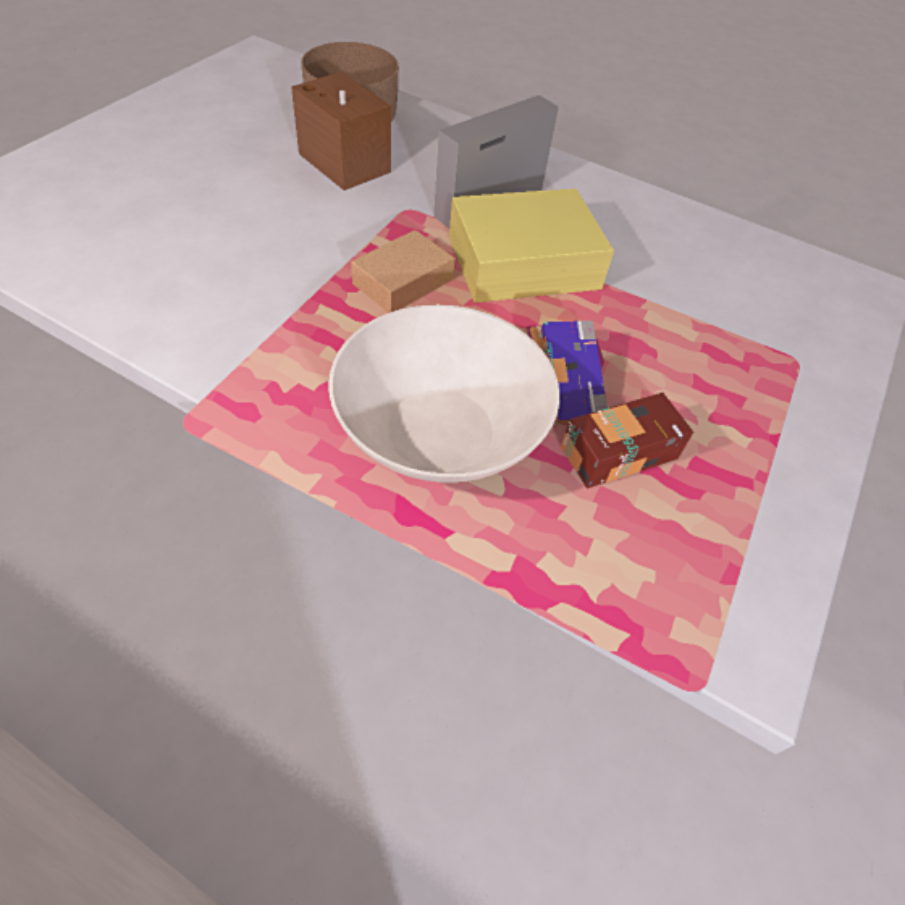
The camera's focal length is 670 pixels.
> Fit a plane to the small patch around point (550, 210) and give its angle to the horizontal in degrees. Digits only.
0
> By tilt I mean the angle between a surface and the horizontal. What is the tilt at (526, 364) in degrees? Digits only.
60
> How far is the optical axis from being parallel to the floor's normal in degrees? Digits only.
37
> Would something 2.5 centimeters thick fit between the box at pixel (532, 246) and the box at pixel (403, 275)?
no
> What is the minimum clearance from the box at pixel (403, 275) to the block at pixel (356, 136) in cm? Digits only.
13.3
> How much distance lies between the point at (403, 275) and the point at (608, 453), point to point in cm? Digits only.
26.6
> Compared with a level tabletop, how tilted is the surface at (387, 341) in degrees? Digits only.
58
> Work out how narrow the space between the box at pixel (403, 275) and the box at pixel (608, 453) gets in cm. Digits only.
21.2
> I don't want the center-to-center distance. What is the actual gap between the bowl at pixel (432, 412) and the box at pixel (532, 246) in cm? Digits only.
8.3
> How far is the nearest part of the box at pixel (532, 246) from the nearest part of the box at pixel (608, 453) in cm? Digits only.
17.2
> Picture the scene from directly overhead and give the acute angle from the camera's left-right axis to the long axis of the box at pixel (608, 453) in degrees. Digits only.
23
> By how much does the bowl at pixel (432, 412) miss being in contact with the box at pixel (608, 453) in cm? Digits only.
2.3
